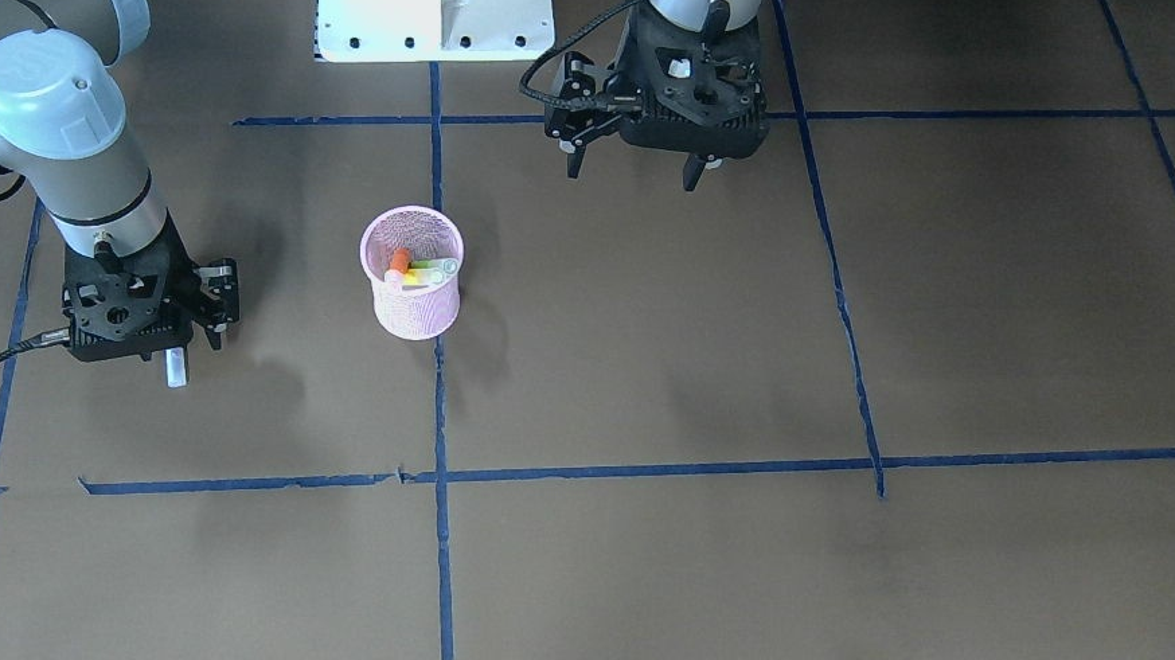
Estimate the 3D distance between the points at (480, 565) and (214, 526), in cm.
23.4
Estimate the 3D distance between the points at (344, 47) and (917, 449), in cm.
71.8
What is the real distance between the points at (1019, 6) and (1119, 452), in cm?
56.4
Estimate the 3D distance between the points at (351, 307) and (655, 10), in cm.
44.9
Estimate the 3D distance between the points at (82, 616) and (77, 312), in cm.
25.3
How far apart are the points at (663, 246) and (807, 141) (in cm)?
21.8
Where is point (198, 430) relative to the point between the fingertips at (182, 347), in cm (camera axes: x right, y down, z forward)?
1.7, 7.6, -0.7
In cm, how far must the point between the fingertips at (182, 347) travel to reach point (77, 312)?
11.2
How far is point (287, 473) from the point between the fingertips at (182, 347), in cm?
15.3
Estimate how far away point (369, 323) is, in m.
0.893
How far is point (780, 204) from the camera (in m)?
0.969
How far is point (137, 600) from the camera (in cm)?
78.1
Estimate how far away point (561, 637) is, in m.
0.784
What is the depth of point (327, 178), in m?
0.962
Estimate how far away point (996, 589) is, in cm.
81.3
